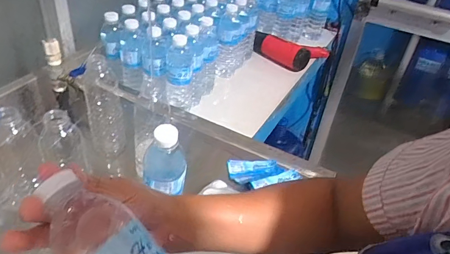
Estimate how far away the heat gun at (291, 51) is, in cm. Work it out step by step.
Edge pixels: (254, 37), (329, 56)
True size ≈ 25.3 cm
Size in pixels = √((329 - 254)² + (56 - 37)²) = 77 px
Focal length ≈ 360 px
Distance = focal length · true size / size in pixels = 360 · 25.3 / 77 = 118.3 cm
